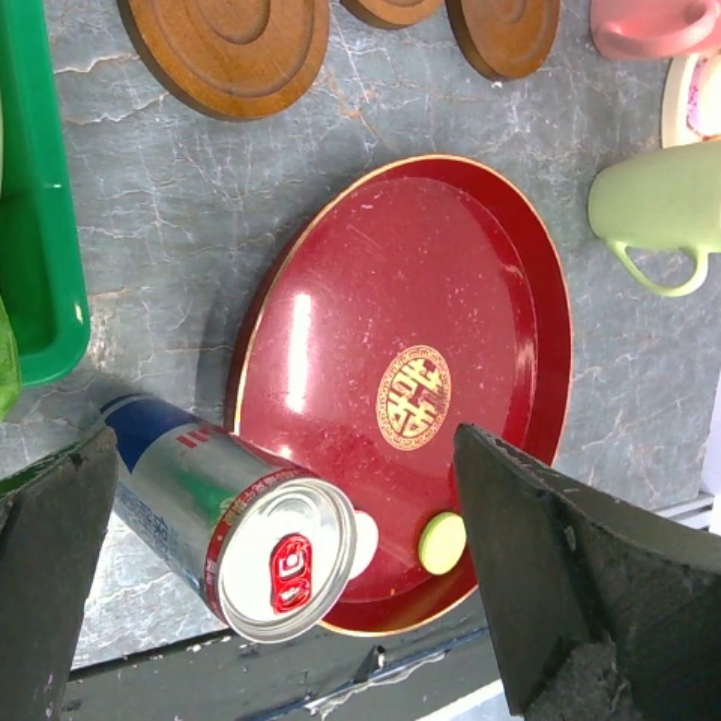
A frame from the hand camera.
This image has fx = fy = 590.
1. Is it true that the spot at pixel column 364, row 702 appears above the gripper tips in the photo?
no
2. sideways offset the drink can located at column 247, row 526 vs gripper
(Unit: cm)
left: 1.1 centimetres
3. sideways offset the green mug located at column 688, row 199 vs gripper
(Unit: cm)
right: 28.7 centimetres
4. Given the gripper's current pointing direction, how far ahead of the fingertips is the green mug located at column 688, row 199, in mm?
~275 millimetres
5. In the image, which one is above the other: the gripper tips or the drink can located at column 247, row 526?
the gripper tips
